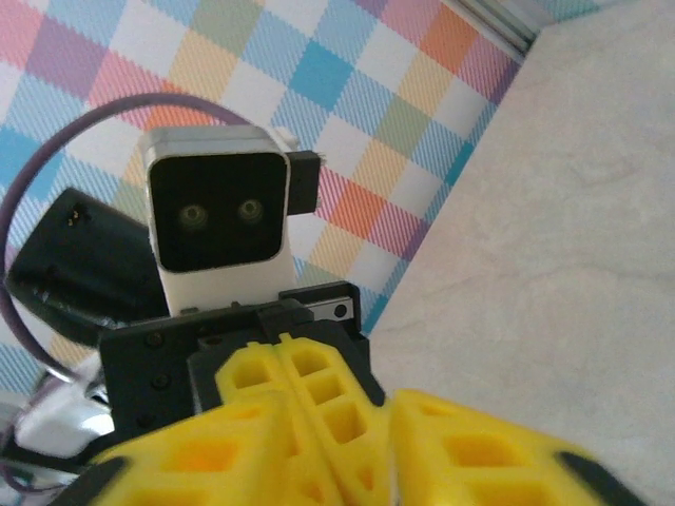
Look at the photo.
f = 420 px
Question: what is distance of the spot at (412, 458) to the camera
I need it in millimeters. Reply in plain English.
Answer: From the lens, the spot at (412, 458) is about 68 millimeters away.

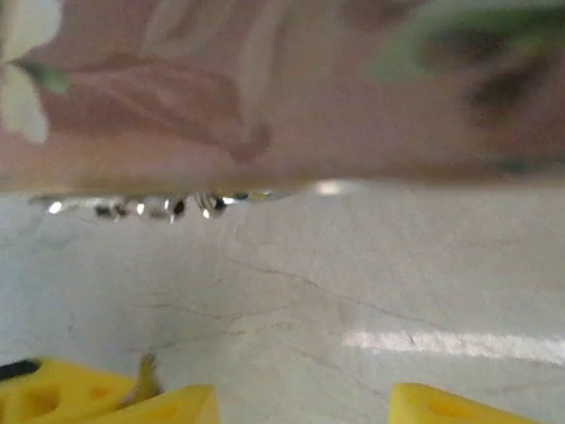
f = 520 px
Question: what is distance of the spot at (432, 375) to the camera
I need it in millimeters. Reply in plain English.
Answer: From the lens, the spot at (432, 375) is about 133 millimeters away.

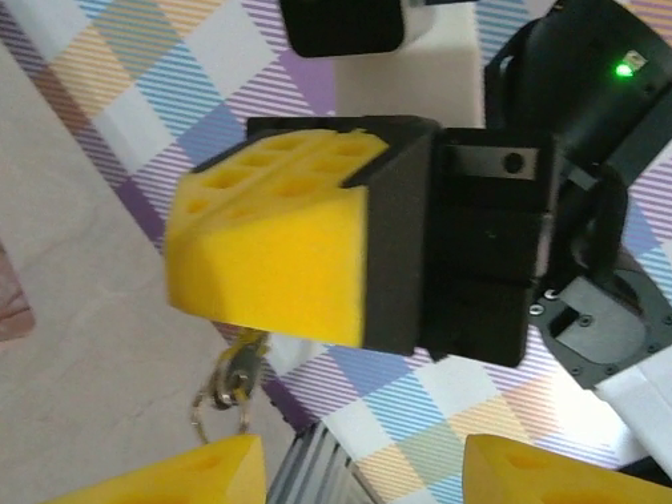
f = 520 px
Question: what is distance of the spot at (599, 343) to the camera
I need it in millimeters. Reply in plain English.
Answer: From the lens, the spot at (599, 343) is about 229 millimeters away.

